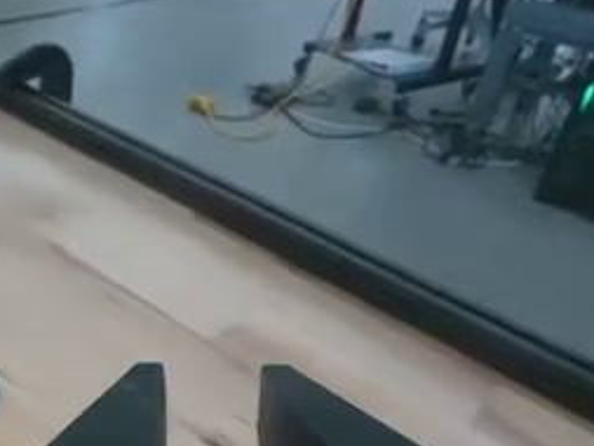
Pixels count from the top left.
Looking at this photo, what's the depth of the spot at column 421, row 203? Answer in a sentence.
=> As far as I can tell, the spot at column 421, row 203 is 2.56 m from the camera.
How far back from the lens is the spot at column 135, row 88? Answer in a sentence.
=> From the viewpoint of this photo, the spot at column 135, row 88 is 2.98 m away.
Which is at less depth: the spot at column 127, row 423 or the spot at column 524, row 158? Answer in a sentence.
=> Between the spot at column 127, row 423 and the spot at column 524, row 158, the one that comes first in depth is the spot at column 127, row 423.
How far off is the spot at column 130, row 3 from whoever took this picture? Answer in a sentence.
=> The camera sees the spot at column 130, row 3 at a depth of 3.97 m.
